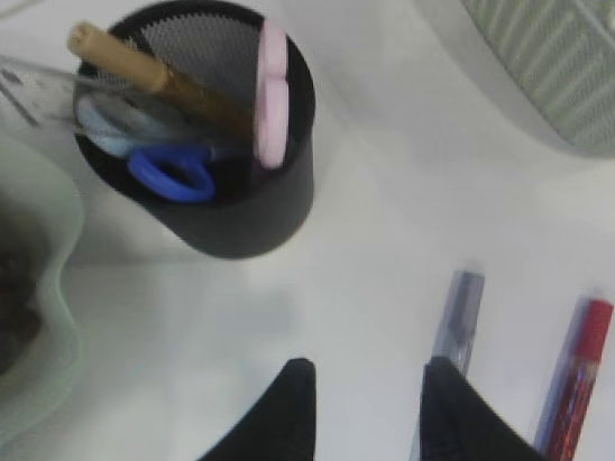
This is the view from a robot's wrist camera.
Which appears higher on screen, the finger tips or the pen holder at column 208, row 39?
The pen holder at column 208, row 39.

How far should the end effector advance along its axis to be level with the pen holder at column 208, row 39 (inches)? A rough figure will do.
5 inches.

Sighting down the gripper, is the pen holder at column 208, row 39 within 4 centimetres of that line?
Nope.

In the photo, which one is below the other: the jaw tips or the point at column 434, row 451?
The point at column 434, row 451.

